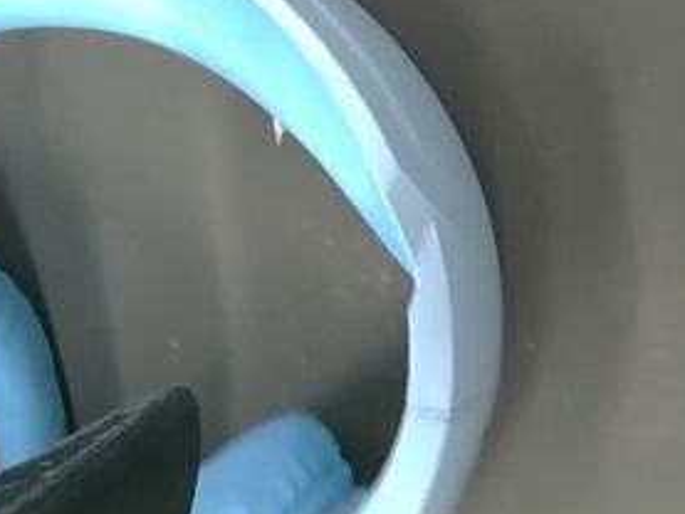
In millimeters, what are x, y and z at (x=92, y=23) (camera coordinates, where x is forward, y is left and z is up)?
(218, 53, 50)

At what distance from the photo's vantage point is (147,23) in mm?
207

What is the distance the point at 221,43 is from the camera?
19.4 centimetres

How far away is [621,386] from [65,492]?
137 mm

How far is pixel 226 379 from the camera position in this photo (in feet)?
0.86

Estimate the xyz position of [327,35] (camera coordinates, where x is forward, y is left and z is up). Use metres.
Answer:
(0.177, 0.002, 0.040)

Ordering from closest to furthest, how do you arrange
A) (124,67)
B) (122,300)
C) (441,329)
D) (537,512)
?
(441,329), (537,512), (124,67), (122,300)

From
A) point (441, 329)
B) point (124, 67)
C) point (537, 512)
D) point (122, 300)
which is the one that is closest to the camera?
point (441, 329)

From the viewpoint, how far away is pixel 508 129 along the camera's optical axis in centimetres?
20.6

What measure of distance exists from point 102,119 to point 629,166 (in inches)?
5.38

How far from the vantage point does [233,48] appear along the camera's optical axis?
0.633 ft

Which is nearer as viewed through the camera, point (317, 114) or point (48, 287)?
point (317, 114)

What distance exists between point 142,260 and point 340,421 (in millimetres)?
68

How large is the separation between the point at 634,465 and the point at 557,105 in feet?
0.27

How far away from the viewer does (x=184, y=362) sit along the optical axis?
0.27 meters

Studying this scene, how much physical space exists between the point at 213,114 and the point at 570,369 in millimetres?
105

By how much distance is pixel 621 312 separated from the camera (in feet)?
0.67

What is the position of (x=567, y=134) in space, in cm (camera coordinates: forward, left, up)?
(20.0, -4.7, 2.6)

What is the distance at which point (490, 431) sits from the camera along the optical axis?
227 mm

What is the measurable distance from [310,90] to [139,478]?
8.5 centimetres

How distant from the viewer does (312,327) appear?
9.60 inches

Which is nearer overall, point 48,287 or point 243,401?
point 243,401

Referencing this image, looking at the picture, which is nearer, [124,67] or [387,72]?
[387,72]
